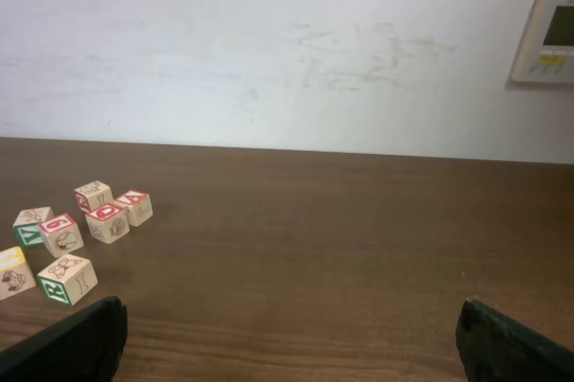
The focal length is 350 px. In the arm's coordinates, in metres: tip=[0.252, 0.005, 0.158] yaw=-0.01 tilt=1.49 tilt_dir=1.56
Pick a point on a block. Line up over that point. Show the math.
Block: at (6, 271)
Spot straight below the gripper: below the picture
Offset right in the picture ≈ -0.253 m
Offset up in the picture ≈ 0.164 m
Picture right, in the arm's axes = (cos(yaw), sin(yaw)) = (cos(-0.01), sin(-0.01)) = (1.000, -0.010)
Picture up, in the arm's axes = (-sin(yaw), cos(yaw)) = (0.010, 1.000)
Move = offset right * picture right + offset up * picture up = -0.253 * (1.000, -0.010) + 0.164 * (0.010, 1.000) = (-0.251, 0.167) m
New position = tip + move = (0.252, 0.005) + (-0.251, 0.167) = (0.001, 0.172) m
Length of the move = sqrt((-0.251)^2 + 0.167^2) = 0.301 m
Lined up before moving (within 0.02 m)? 0.301 >= 0.02, so no
